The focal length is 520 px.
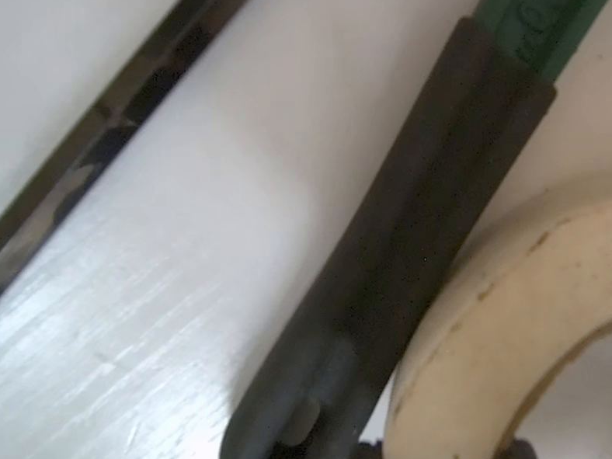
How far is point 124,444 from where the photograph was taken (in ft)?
0.432

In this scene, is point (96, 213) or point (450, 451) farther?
point (96, 213)

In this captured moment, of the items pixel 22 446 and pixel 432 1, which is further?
pixel 22 446

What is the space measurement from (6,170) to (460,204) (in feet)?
0.271

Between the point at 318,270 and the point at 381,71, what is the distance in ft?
0.141

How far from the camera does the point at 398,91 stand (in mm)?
106

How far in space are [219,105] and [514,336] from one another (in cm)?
6.8

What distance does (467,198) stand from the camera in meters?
0.101

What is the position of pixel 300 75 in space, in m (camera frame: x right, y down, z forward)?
(0.000, -0.029, 0.104)

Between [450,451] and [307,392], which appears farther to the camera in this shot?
[307,392]

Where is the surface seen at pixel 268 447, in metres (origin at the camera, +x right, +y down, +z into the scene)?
(-0.006, 0.042, 0.120)

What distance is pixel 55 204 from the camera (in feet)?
0.352

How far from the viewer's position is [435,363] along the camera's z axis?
0.078 metres

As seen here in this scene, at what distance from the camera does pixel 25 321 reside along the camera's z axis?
0.120 m

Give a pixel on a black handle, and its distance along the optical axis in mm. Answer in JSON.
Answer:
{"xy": [391, 262], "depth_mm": 106}

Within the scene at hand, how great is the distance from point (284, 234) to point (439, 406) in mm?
50

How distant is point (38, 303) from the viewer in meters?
0.119

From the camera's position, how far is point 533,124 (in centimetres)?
9.6

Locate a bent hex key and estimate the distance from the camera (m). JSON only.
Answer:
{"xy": [102, 131], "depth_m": 0.102}
